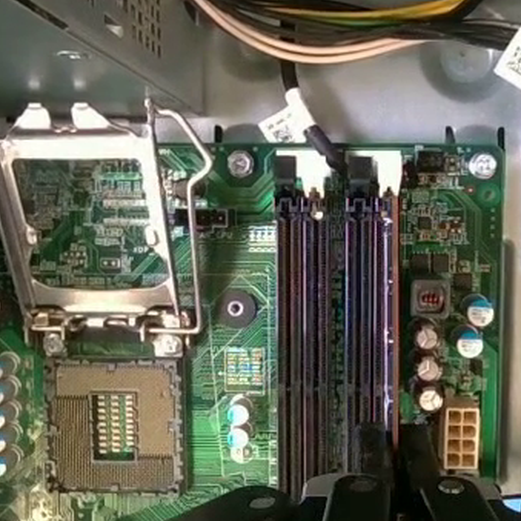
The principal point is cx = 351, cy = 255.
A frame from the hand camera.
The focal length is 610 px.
What are the camera-frame x, y, z coordinates of the white connector, in millimetres? The axes are x right, y down, z forward.
(32, 52, 177)

Give the empty CPU socket's coordinates in the camera frame, in millimetres, with axes x right, y down, z forward.
(-74, 50, 185)

